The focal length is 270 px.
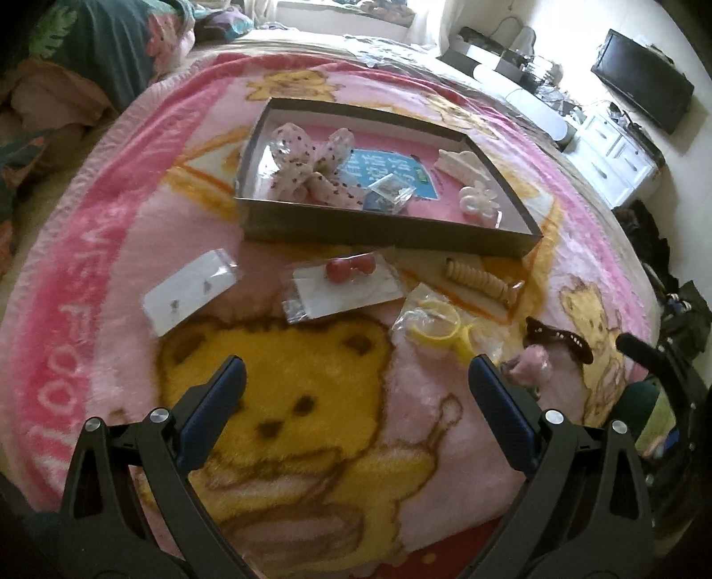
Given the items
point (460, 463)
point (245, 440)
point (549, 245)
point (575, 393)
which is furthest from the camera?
point (549, 245)

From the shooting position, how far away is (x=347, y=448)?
131 millimetres

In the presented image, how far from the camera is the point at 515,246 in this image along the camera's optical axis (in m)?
0.250

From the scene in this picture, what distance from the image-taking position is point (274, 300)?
0.574 ft

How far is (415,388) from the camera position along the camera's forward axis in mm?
159

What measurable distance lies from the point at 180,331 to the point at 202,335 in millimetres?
17

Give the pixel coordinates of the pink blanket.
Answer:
[111,187]

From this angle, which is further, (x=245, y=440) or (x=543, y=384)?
(x=543, y=384)

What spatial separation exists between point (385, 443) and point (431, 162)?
33.6 cm

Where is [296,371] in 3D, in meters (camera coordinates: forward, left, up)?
(0.152, 0.034, -0.051)

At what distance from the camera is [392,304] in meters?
0.193

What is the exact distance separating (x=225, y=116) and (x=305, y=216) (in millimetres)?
279

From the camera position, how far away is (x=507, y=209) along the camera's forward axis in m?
0.296

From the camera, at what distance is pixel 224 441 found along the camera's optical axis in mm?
117

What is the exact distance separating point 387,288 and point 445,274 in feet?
0.213

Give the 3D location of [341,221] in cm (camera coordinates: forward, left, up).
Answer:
(19.2, 1.0, 4.5)

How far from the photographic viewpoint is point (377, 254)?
20.4cm

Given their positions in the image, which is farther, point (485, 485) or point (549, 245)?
point (549, 245)
